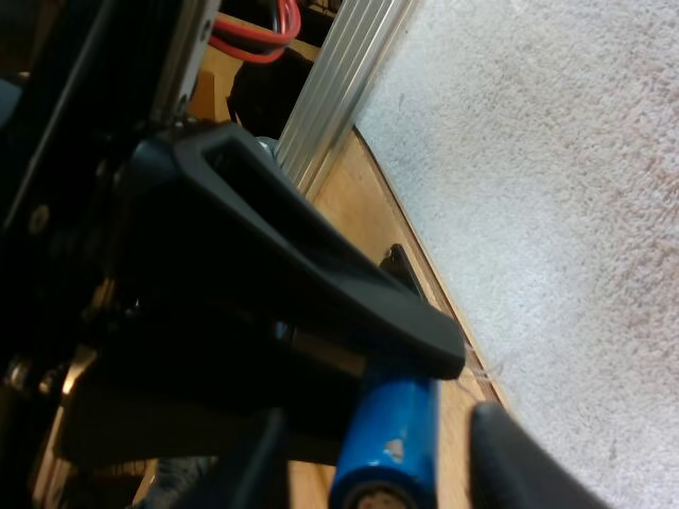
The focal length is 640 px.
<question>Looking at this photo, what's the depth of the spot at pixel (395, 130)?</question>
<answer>~45.8 cm</answer>
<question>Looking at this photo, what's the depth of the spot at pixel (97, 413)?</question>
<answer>~12.4 cm</answer>
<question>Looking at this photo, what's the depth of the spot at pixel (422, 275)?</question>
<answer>~40.6 cm</answer>
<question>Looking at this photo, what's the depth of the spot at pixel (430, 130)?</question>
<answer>~41.8 cm</answer>
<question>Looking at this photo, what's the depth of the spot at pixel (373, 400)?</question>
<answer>~11.8 cm</answer>
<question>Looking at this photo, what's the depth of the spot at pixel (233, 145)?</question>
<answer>~13.8 cm</answer>
